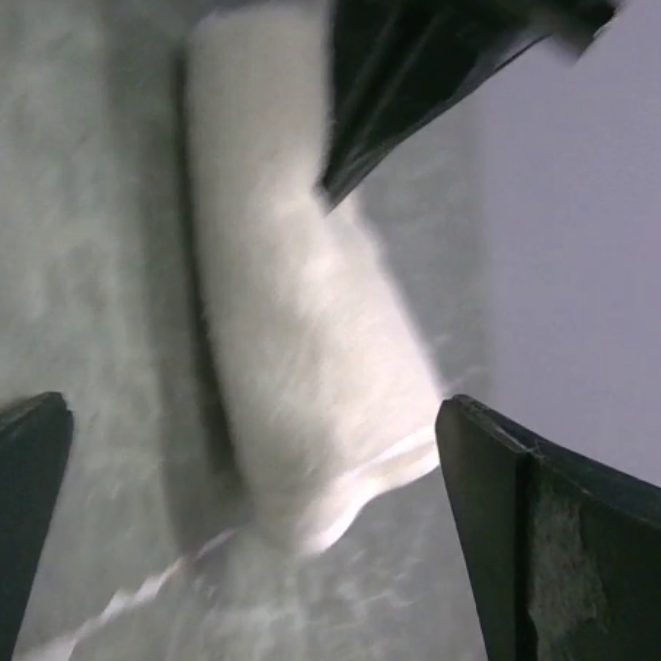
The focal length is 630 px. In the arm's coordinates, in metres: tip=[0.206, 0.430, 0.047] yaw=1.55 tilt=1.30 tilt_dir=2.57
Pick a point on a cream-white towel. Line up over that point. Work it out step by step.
Cream-white towel: at (328, 379)
Where the gripper would land: (106, 405)
Gap right in the image ≈ 0.052 m
Gap up in the image ≈ 0.008 m
Image right, in the arm's axes = (cos(yaw), sin(yaw)) = (cos(1.55), sin(1.55)) = (0.021, 1.000)
Image up, in the arm's axes = (-sin(yaw), cos(yaw)) = (-1.000, 0.021)
Move = gap right · image right + gap up · image up = 0.052 · (0.021, 1.000) + 0.008 · (-1.000, 0.021) = (-0.007, 0.052) m
Target = tip + move = (0.206, 0.430) + (-0.007, 0.052) = (0.199, 0.482) m
Length of the move = √((-0.007)² + 0.052²) = 0.052 m
Lined up to begin with (within 0.02 m)? 0.052 ≥ 0.02, so no
